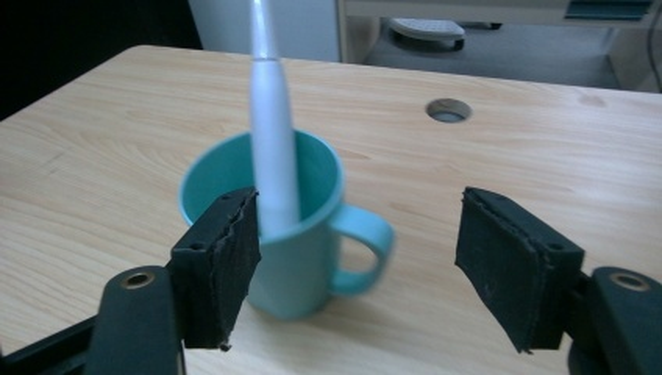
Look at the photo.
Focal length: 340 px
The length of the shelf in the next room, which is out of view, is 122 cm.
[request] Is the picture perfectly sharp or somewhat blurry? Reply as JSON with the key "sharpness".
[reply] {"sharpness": "somewhat blurry"}
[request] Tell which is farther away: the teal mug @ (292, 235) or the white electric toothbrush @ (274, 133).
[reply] the white electric toothbrush
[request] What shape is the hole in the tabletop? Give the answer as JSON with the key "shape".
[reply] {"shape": "round"}
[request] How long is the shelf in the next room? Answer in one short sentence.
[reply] The shelf in the next room is 122 cm long.
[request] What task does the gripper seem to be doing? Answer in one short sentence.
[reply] The gripper seems to be picking up or placing something at a cup on the table.
